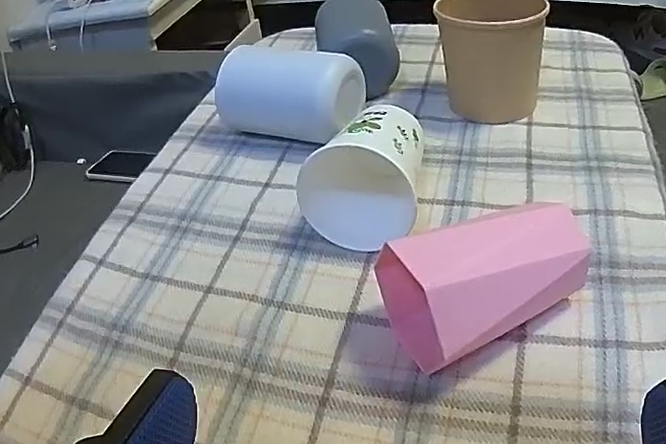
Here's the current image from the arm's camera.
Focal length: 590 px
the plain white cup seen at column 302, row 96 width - 6.6 centimeters
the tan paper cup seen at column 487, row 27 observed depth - 40.3 centimeters
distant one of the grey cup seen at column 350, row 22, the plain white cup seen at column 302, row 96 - The grey cup
